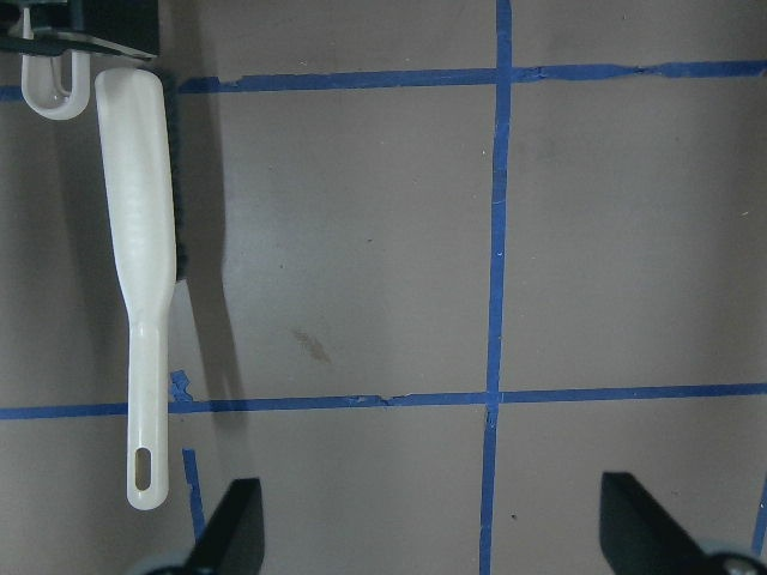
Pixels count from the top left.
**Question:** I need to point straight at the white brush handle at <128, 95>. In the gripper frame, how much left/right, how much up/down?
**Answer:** left 0.161 m, then up 0.150 m

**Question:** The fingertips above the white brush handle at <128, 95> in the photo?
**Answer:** no

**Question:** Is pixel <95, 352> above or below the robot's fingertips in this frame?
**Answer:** above

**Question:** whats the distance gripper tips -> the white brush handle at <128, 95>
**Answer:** approximately 0.284 m

